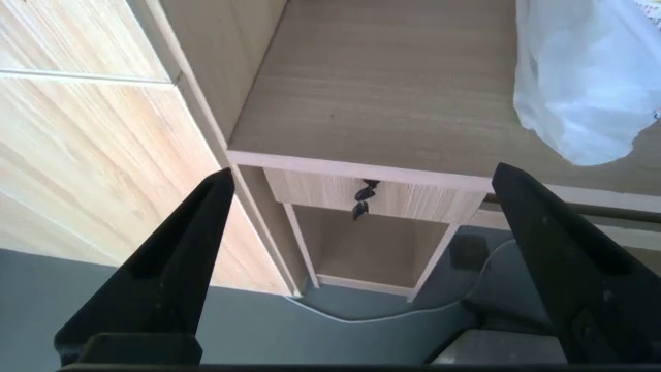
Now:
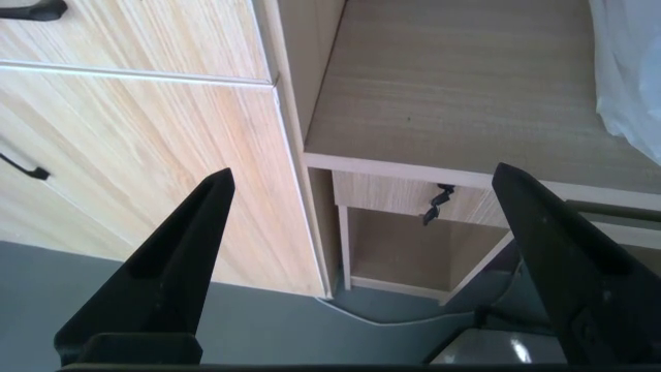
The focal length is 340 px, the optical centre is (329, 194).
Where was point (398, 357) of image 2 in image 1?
[364, 353]
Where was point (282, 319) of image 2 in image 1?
[251, 318]
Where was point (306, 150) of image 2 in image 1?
[229, 148]
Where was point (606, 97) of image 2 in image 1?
[521, 92]
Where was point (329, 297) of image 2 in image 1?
[297, 295]
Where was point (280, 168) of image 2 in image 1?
[206, 166]
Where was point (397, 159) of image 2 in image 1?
[316, 155]
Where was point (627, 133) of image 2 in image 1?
[536, 127]
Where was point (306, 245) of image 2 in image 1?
[256, 242]
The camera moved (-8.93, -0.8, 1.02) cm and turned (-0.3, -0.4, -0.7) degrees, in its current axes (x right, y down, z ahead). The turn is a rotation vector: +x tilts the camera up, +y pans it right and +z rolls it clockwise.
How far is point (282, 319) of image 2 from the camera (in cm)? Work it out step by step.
In image 1: (251, 318)
Lens distortion: small
Without the rotation = (251, 318) rotated by (0.3, 0.4, 0.7) degrees = (252, 315)
Disparity in x = 252 - 282 = -30 px
Pixels from centre = 252 - 329 = -77 px
Depth = (focal length * move right - pixels from centre * move ahead) / disparity = (340 * (-8.93) - (-77) * 1.02) / (-30) = (-3036.2 - (-78.54)) / (-30) = -2957.66 / (-30) = 98.6 cm
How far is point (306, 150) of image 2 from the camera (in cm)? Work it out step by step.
In image 1: (229, 148)
Lens distortion: small
Without the rotation = (229, 148) rotated by (0.3, 0.4, 0.7) degrees = (232, 145)
Disparity in x = 232 - 306 = -74 px
Pixels from centre = 232 - 329 = -97 px
Depth = (focal length * move right - pixels from centre * move ahead) / disparity = (340 * (-8.93) - (-97) * 1.02) / (-74) = (-3036.2 - (-98.94)) / (-74) = -2937.26 / (-74) = 39.7 cm
